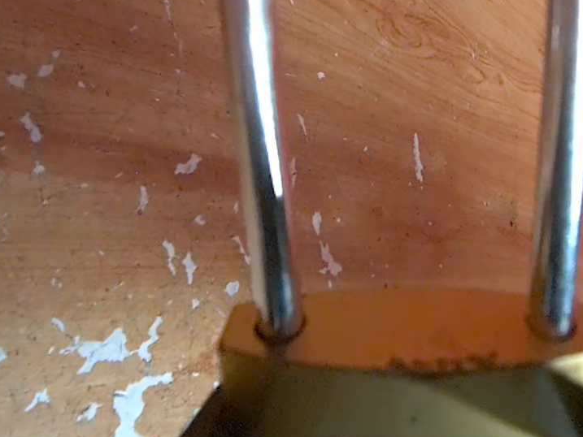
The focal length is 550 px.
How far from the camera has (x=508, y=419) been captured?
7.7 cm

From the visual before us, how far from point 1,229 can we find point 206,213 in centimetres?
6.8

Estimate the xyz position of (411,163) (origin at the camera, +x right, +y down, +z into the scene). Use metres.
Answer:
(0.073, -0.030, 0.320)

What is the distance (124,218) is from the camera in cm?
20.6

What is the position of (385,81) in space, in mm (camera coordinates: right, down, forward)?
(54, -72, 301)

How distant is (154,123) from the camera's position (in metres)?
0.209

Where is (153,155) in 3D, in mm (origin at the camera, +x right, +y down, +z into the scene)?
(-47, -23, 211)

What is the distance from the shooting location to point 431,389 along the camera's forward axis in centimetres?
7.7

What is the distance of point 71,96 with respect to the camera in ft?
0.625

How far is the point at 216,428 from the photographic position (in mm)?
91

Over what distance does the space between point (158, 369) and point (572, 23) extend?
0.190m

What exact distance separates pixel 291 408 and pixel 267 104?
0.130ft

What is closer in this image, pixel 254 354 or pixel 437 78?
pixel 254 354

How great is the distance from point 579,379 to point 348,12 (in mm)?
236

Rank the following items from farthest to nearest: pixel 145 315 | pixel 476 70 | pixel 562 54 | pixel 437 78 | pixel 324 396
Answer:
1. pixel 476 70
2. pixel 437 78
3. pixel 145 315
4. pixel 324 396
5. pixel 562 54

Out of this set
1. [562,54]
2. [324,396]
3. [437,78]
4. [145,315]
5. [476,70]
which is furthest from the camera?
[476,70]

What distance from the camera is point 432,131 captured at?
13.21 inches

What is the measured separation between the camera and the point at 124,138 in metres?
0.203

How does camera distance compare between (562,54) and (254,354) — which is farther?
(254,354)

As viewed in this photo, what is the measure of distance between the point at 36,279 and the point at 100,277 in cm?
1.8

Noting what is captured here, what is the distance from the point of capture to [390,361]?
7.8cm

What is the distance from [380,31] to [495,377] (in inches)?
9.93

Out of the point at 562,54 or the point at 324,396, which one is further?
the point at 324,396
